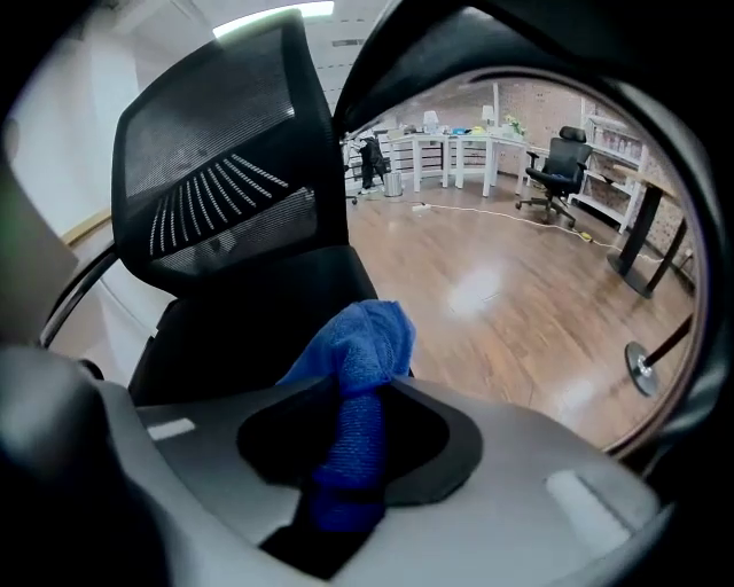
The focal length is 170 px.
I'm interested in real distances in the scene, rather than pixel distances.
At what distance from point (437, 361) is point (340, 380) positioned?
22.69 inches

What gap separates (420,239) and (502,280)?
0.619m

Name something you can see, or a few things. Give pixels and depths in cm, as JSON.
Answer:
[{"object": "seat", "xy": [241, 334], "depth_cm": 22.1}, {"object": "cloth", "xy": [357, 343], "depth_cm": 10.5}]

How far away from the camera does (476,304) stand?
70.2 centimetres

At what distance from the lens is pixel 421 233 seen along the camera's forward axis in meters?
1.255

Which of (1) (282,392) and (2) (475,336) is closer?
(1) (282,392)

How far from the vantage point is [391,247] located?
1.165m

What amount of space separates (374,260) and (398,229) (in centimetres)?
46.3

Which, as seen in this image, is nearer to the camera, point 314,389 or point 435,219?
point 314,389

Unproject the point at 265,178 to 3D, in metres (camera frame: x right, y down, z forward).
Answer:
(-0.144, -0.163, 0.207)

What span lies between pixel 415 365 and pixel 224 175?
2.304ft

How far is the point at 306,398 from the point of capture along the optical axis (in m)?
0.068

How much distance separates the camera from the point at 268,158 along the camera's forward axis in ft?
0.629

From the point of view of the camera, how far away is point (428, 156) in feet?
8.233

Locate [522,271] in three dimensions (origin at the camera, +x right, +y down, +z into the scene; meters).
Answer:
(0.912, -0.110, 0.793)

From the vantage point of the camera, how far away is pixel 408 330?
12.8 centimetres

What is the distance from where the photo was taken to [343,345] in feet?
0.344
